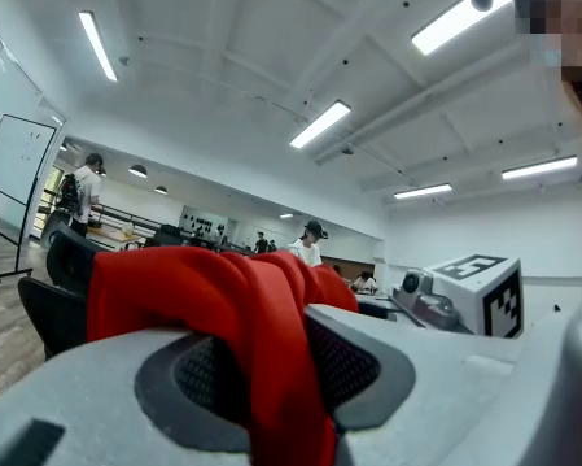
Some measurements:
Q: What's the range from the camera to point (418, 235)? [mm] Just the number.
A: 5324
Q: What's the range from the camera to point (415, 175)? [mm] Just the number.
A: 4429
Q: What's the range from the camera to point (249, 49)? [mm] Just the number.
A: 2254
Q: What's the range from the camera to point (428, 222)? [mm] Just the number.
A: 5100
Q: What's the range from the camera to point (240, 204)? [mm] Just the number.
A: 6794
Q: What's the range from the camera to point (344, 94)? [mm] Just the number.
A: 2831
